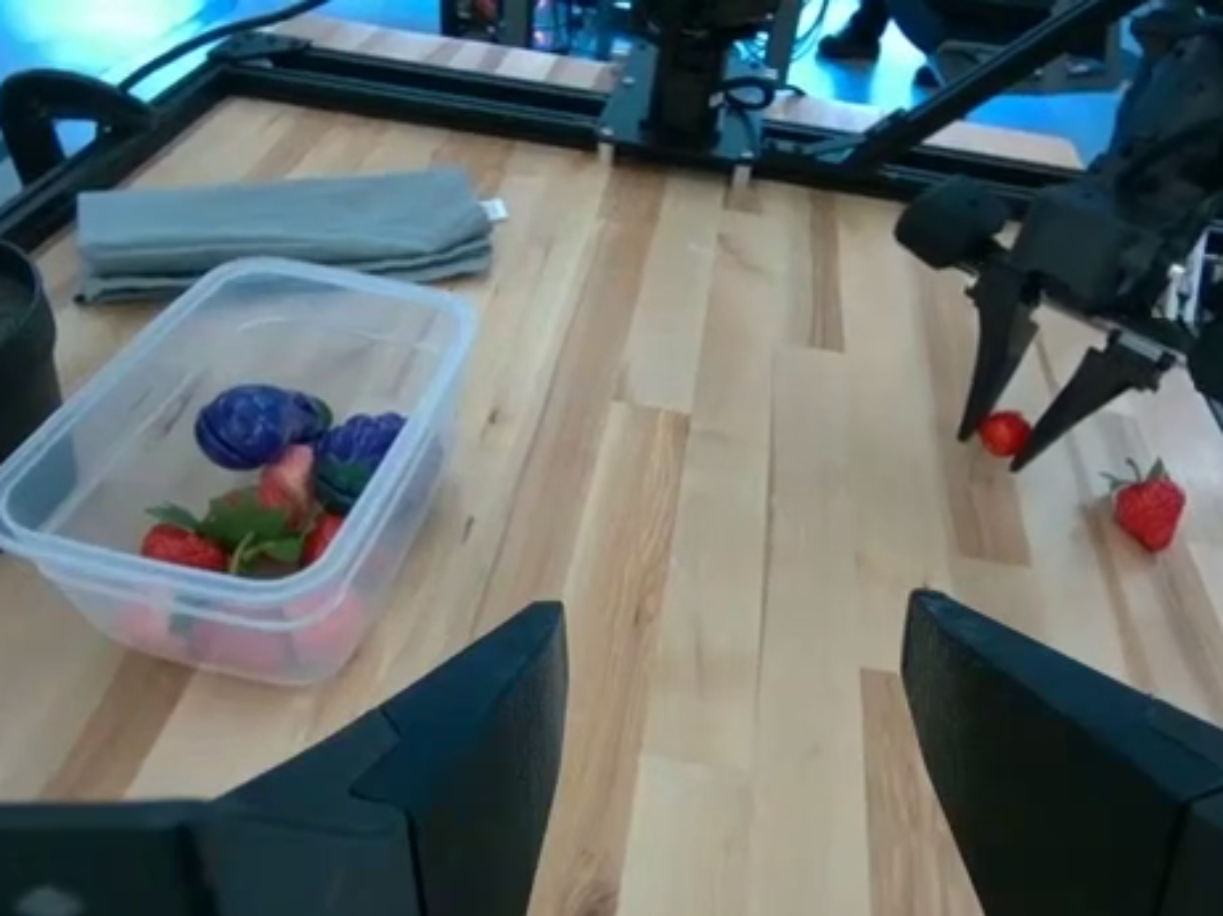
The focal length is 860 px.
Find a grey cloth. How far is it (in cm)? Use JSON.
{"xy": [398, 223], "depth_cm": 54.9}
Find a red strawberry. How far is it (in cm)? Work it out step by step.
Position in the image: (1147, 499)
Endpoints: (1121, 524), (1174, 484)
Apparent size = √((1174 - 1121)² + (524 - 484)²) = 66 px
Real size ≈ 3.2 cm
Depth = focal length × real size / apparent size = 860 × 3.2 / 66 = 41.7 cm
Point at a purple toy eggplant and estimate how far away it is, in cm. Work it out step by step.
Position in the image: (353, 448)
Endpoints: (318, 499), (372, 417)
Apparent size = √((372 - 318)² + (499 - 417)²) = 98 px
Real size ≈ 4.1 cm
Depth = focal length × real size / apparent size = 860 × 4.1 / 98 = 36.0 cm
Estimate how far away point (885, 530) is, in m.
0.427
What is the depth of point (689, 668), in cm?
35.8
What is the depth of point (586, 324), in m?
0.520
